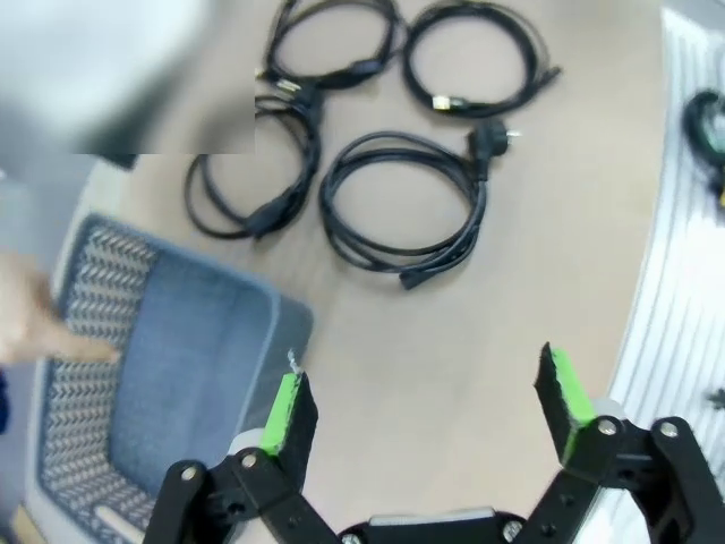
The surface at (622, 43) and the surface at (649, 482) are twenty-one inches apart.
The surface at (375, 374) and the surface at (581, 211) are ten inches apart.
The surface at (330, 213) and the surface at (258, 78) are eight inches apart.
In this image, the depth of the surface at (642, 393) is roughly eighteen inches.
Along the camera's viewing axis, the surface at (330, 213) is sixteen inches out.
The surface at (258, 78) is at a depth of seventeen inches.
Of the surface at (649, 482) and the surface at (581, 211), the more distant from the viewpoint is the surface at (581, 211).
